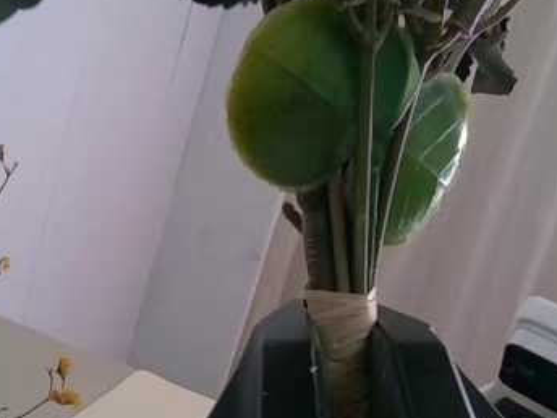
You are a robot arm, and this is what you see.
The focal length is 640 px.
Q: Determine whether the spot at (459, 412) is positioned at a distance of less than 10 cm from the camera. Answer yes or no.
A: yes
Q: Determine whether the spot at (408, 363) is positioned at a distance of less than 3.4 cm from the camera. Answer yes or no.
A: no
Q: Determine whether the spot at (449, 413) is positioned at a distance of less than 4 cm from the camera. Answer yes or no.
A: no
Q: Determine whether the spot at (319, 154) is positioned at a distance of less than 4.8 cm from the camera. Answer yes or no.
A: no
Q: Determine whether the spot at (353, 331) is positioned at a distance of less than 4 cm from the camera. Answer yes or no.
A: no
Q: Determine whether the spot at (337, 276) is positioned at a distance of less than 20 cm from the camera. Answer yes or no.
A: yes
